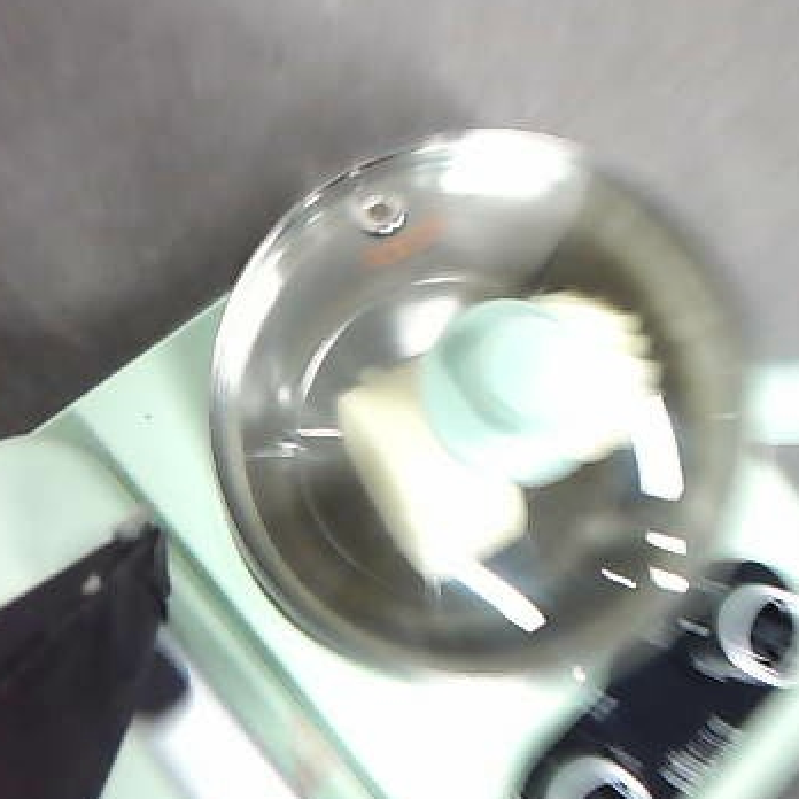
The forward distance from the fingertips along the gripper's pointing direction to the smooth bun at (428, 474) is 6 in.
